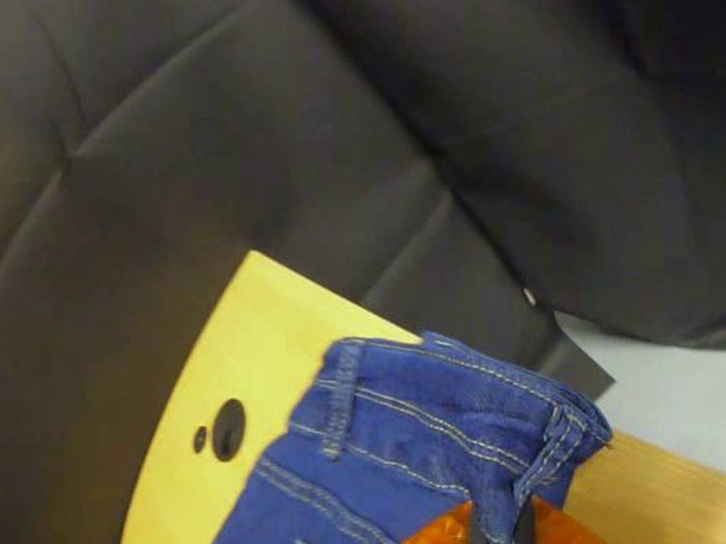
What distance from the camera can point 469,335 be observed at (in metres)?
0.628

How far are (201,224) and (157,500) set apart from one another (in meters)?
0.289

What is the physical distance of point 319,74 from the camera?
41.4 cm

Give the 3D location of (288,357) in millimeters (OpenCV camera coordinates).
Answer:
(-52, 63, 293)

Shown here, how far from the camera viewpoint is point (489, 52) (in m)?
0.350

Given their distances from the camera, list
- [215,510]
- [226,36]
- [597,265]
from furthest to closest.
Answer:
[597,265] > [226,36] > [215,510]

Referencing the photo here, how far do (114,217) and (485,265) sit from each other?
47.9 cm

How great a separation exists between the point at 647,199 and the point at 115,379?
22.84 inches

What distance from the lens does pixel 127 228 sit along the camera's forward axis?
1.146ft

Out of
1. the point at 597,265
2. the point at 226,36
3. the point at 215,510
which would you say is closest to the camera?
the point at 215,510

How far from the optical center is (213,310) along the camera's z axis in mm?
433

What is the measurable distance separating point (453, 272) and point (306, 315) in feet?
1.064

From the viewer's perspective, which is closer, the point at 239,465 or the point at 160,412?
the point at 239,465

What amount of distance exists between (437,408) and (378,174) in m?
0.373

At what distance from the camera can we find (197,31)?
322 mm

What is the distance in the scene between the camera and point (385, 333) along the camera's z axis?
23.8 centimetres

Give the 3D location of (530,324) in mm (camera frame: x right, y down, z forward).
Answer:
(275, 97, 688)

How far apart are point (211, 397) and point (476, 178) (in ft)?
1.264

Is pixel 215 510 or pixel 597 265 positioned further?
pixel 597 265

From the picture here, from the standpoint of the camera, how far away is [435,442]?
0.533ft

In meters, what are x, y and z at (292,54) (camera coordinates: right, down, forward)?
(-0.085, -0.240, 0.390)

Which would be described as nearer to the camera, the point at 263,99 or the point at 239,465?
the point at 239,465

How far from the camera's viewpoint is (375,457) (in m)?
0.179
